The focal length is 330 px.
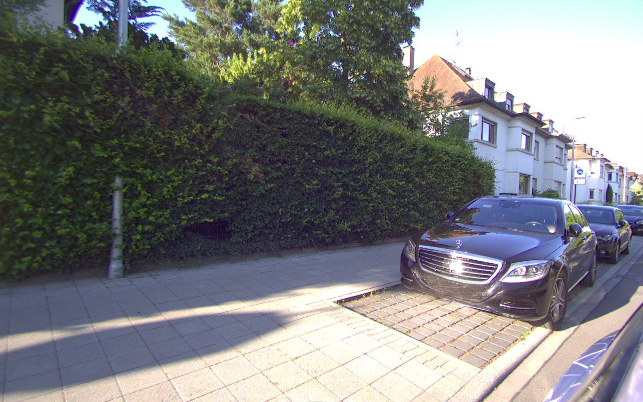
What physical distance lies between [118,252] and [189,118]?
7.00ft

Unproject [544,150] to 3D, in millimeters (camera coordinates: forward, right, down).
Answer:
(28440, 19447, -3829)

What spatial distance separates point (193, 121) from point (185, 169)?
0.72 meters

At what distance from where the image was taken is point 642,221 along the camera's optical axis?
1601 cm

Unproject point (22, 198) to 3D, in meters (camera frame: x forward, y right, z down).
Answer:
(3.96, -3.51, 0.02)

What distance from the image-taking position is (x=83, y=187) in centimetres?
440

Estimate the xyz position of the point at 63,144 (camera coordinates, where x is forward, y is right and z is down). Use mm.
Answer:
(4174, -3186, -630)

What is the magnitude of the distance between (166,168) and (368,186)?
460 centimetres

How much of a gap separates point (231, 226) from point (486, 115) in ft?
64.2

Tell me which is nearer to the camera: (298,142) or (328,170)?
(298,142)

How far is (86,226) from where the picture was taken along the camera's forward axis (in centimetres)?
445

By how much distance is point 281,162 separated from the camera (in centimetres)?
638

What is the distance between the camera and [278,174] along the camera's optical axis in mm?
6275

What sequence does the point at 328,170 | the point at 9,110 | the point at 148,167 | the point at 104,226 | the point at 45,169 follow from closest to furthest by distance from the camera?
the point at 9,110, the point at 45,169, the point at 104,226, the point at 148,167, the point at 328,170

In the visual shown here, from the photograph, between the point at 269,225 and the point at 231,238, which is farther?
the point at 269,225

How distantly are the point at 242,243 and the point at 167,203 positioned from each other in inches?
61.9

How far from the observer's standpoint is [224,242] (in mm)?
5913

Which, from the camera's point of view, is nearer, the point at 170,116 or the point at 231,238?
the point at 170,116

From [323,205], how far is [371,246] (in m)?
1.89

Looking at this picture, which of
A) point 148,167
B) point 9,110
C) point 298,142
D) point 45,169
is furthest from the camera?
point 298,142

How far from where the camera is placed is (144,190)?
479 centimetres

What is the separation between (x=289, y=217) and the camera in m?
6.61

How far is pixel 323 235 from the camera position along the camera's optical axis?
23.9ft
